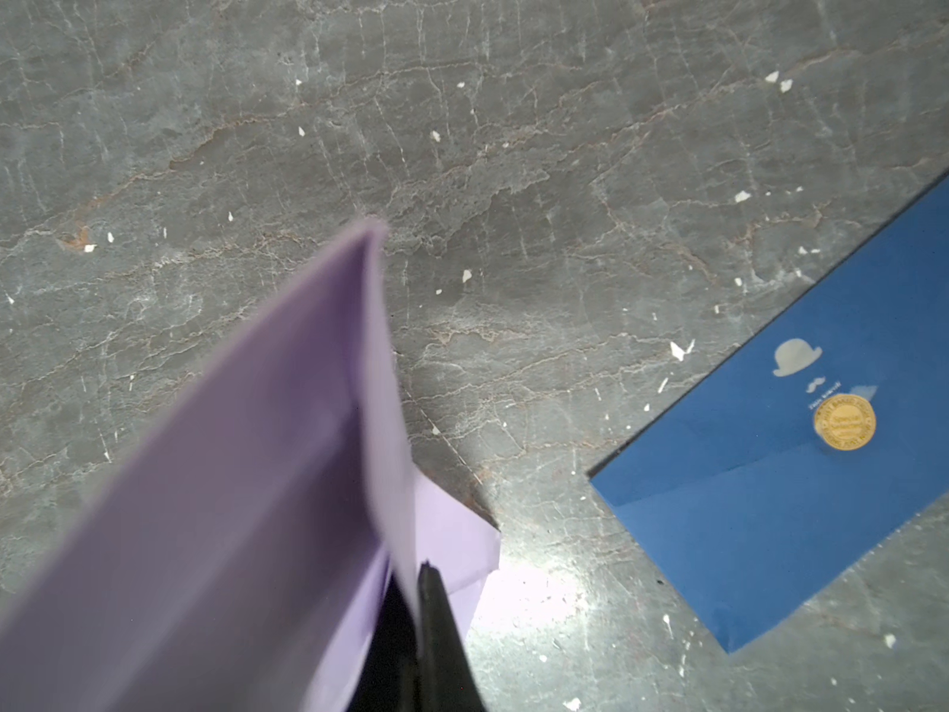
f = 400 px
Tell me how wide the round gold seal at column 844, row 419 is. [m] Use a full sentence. To grasp the round gold seal at column 844, row 419, the gripper must open about 0.028 m.
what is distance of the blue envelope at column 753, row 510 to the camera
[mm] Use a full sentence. Measured from the camera, the blue envelope at column 753, row 510 is 197 mm away.
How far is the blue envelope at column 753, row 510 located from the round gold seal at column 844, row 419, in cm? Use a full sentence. The vector from the blue envelope at column 753, row 510 to the round gold seal at column 844, row 419 has a length of 5.9 cm.
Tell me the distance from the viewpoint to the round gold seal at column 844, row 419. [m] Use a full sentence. In camera coordinates, the round gold seal at column 844, row 419 has a depth of 0.192 m.
